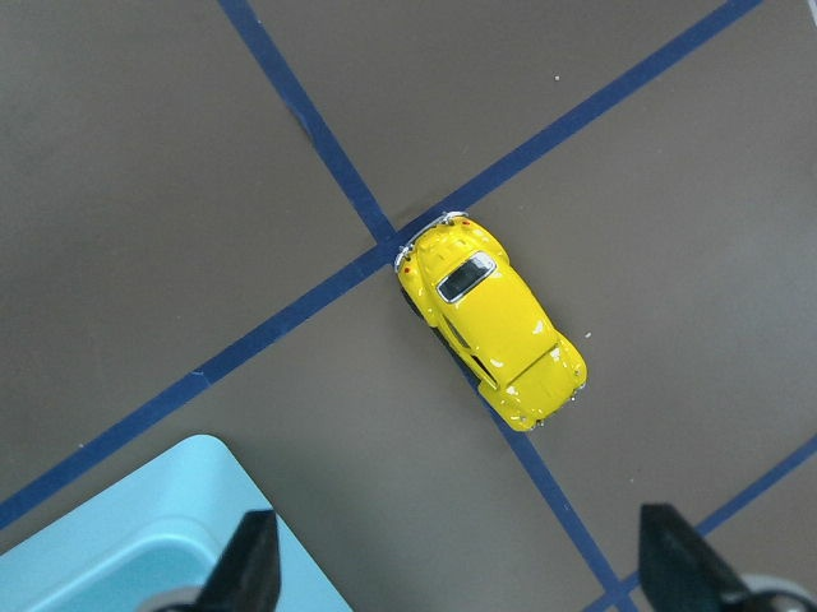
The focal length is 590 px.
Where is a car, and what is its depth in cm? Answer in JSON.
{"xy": [461, 283], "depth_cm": 24.4}
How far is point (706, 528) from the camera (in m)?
0.334
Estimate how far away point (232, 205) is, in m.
0.250
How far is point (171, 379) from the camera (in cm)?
26.0
